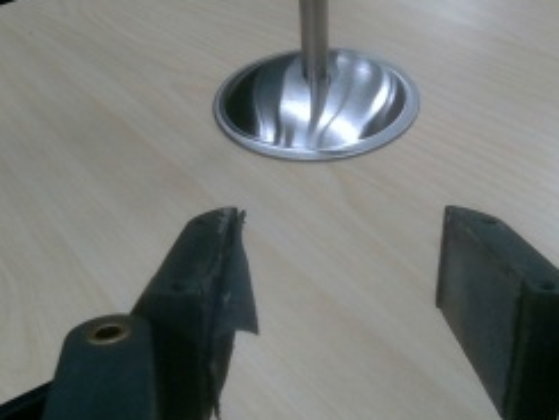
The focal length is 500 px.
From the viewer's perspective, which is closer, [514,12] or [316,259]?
[316,259]

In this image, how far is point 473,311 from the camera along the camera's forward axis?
8.5 cm

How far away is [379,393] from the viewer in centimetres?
20.7

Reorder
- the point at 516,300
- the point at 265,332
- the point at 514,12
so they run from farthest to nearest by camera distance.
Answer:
the point at 514,12, the point at 265,332, the point at 516,300

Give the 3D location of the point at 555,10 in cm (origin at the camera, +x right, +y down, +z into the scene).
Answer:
(25.0, -18.1, 43.9)

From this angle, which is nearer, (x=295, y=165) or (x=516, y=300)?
(x=516, y=300)

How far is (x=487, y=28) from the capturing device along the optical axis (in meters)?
0.422

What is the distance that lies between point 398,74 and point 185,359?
0.332 m

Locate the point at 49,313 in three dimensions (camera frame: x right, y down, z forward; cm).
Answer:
(-11.4, 5.2, 24.8)

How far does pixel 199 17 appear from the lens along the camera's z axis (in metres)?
0.472

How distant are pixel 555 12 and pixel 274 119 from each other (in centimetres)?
29.5

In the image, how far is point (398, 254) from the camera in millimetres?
258

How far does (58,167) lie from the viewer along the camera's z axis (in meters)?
0.327

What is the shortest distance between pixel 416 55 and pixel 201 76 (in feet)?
0.567

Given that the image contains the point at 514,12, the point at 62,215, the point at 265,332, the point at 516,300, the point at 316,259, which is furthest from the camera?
the point at 514,12

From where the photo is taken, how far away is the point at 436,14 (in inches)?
17.53

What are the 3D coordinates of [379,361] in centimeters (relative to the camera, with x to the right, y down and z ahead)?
(4.5, 6.7, 21.7)

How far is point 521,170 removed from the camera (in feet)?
0.973

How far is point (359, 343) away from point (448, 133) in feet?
0.554

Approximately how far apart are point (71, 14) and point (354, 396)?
457 millimetres

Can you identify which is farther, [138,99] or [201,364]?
[138,99]

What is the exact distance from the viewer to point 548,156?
0.304 metres

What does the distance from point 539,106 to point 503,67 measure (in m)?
0.054
